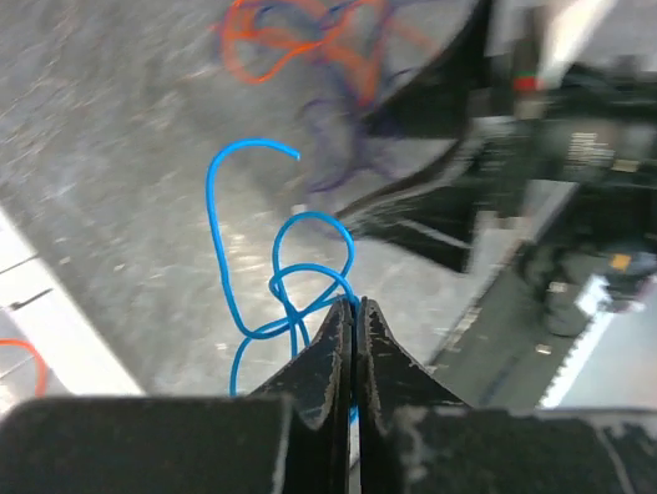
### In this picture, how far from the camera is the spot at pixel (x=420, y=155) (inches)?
14.2 inches

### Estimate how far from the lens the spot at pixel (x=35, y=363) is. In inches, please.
9.7 inches

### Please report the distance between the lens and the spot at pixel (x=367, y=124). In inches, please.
12.7 inches

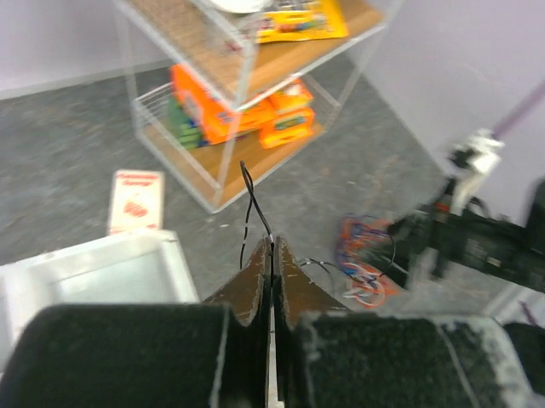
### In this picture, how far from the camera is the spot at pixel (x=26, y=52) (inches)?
20.3 inches

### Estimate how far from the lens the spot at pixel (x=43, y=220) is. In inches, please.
18.4 inches

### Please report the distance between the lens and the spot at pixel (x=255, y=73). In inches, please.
13.8 inches

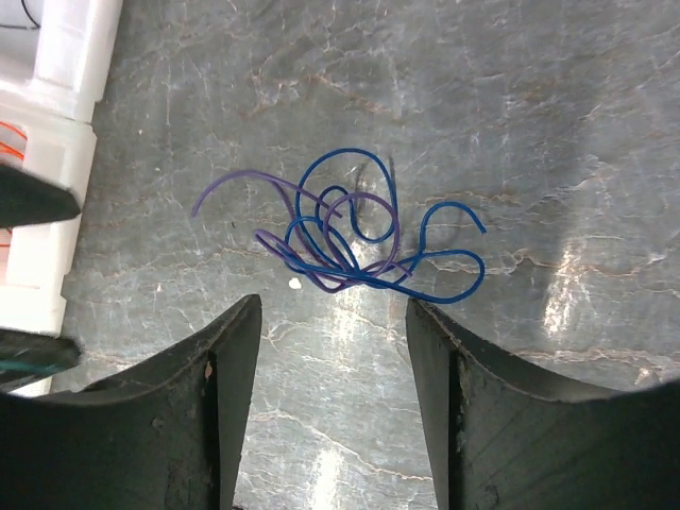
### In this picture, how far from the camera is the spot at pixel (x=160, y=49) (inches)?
9.3 inches

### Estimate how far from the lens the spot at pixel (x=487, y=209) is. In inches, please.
7.0 inches

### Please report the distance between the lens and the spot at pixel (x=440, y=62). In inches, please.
7.0 inches

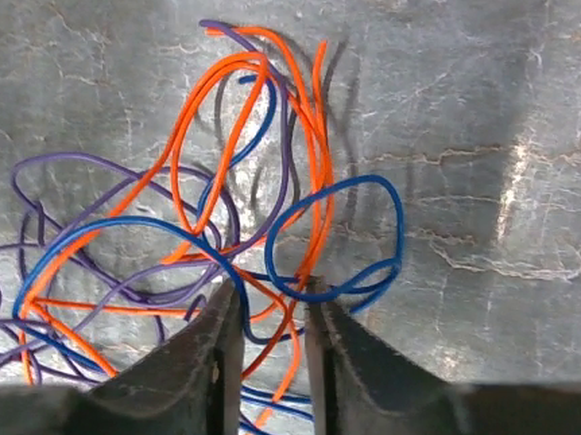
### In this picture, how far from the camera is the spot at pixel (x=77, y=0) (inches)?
6.3 inches

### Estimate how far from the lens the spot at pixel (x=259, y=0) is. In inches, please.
5.7 inches

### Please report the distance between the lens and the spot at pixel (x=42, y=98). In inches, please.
6.8 inches

